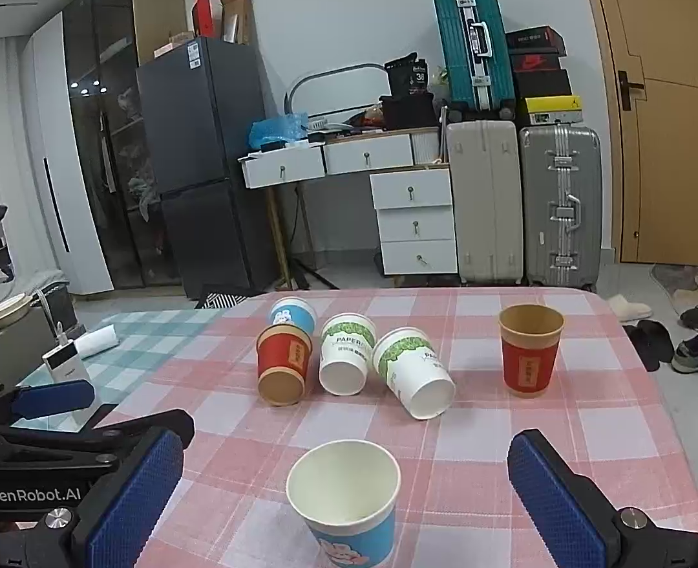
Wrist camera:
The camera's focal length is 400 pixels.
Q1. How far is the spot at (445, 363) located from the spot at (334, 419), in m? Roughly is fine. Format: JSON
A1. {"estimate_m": 0.16}

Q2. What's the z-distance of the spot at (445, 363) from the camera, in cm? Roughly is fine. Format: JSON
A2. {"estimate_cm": 48}

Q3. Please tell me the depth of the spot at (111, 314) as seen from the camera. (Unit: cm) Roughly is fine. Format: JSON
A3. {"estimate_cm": 232}

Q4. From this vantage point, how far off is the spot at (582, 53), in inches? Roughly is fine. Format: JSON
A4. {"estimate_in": 63}

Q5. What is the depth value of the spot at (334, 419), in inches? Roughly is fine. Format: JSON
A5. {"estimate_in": 16}

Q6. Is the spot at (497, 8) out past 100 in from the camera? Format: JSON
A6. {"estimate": false}

